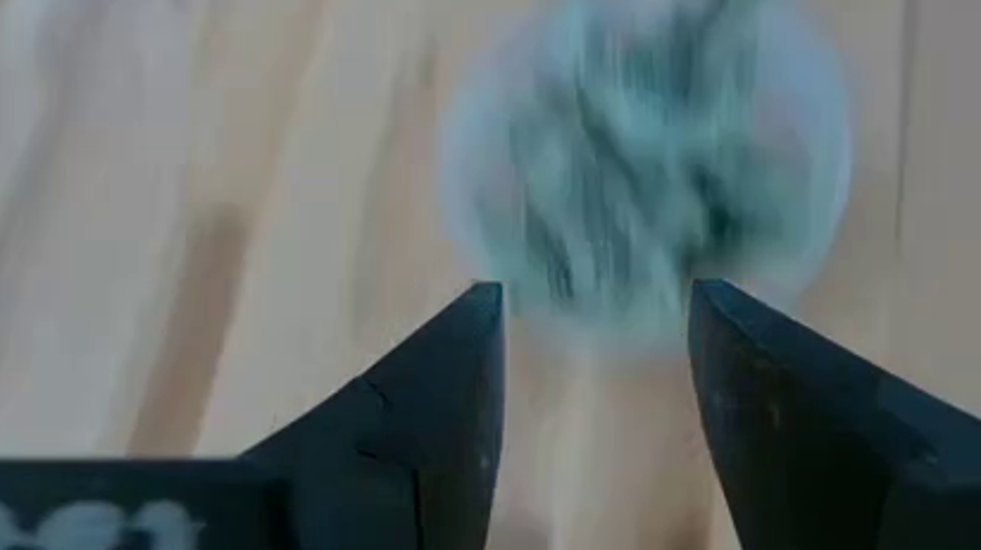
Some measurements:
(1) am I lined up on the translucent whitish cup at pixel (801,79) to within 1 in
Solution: No.
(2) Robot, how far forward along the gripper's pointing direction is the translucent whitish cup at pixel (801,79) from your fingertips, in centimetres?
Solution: About 9.4 cm, forward only.
